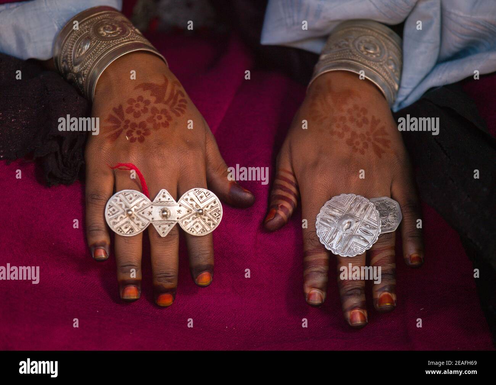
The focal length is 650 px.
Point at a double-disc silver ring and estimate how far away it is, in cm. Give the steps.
Position in the image: (163, 212)
Opposite edges: (105, 213), (221, 211)
Size in pixels = √((221 − 105)² + (213 − 211)²) = 116 px
Real size ≈ 7.8 cm
Distance = focal length × real size ÷ size in pixels = 650 × 7.8 ÷ 116 = 43.7 cm
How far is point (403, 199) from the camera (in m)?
0.453
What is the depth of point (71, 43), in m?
0.492
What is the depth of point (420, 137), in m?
0.460
